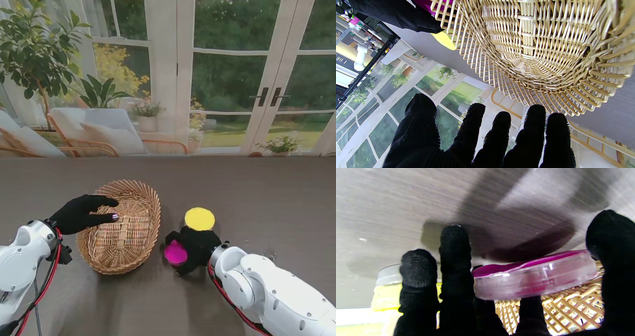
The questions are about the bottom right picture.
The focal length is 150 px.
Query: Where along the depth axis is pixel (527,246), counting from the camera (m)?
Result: Approximately 0.131 metres.
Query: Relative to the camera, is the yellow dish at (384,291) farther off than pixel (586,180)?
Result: yes
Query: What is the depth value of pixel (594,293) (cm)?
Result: The camera is 15.9 centimetres from pixel (594,293).
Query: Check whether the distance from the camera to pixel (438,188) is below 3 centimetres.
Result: no
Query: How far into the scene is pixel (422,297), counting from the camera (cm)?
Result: 7.7 centimetres from the camera.
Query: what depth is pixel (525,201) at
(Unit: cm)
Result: 7.8 centimetres from the camera.
